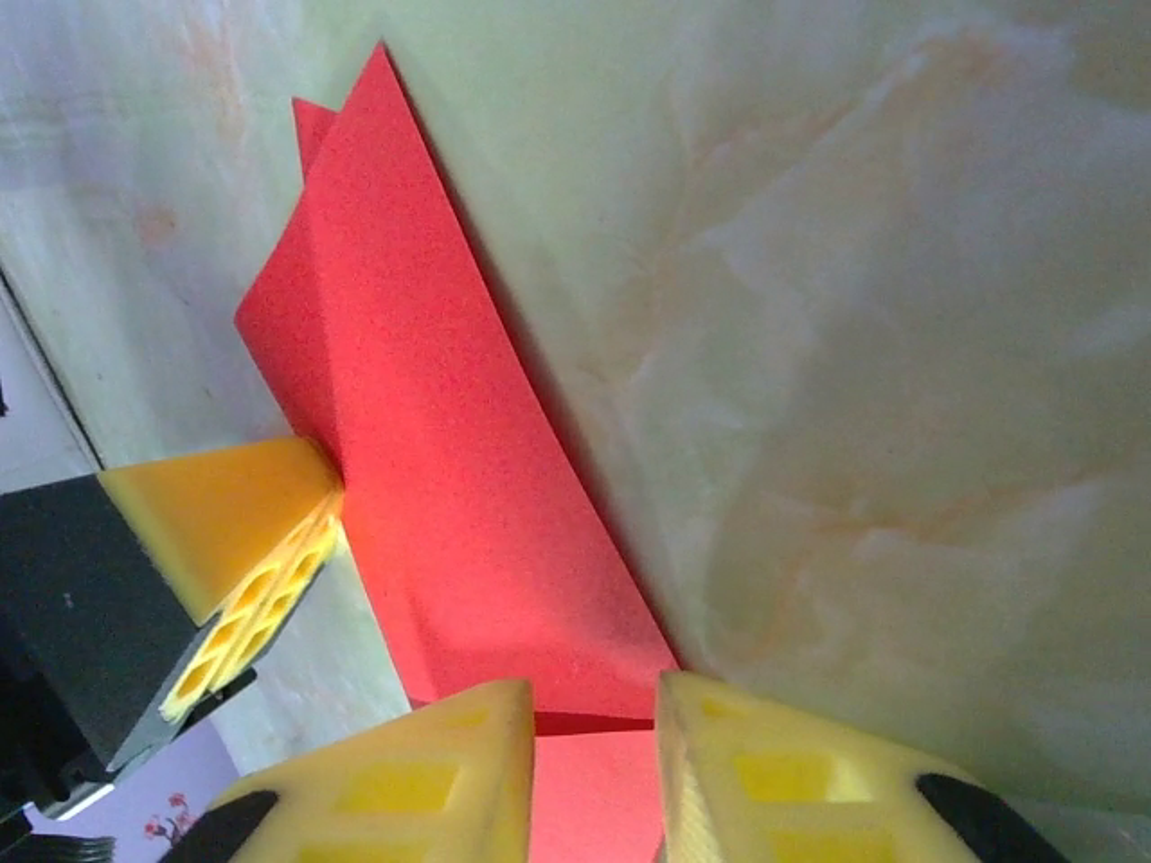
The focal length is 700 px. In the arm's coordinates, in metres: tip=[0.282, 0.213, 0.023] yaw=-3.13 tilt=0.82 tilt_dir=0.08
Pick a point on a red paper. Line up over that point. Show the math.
Red paper: at (493, 570)
Spot straight below the gripper: (642, 668)
Error right in the image ≈ -0.033 m
Error up in the image ≈ 0.000 m
Image right, in the arm's axes = (cos(yaw), sin(yaw)) = (cos(-3.13), sin(-3.13)) = (-1.000, -0.012)
Image up, in the arm's axes = (-sin(yaw), cos(yaw)) = (0.012, -1.000)
Move = error right × image right + error up × image up = -0.033 × (-1.000, -0.012) + 0.000 × (0.012, -1.000) = (0.033, 0.000) m
Target = tip + move = (0.282, 0.213) + (0.033, 0.000) = (0.315, 0.213) m
Length of the move = √(0.033² + 0.000²) = 0.033 m
Lined up already (within 0.02 m)? 0.033 ≥ 0.02, so no
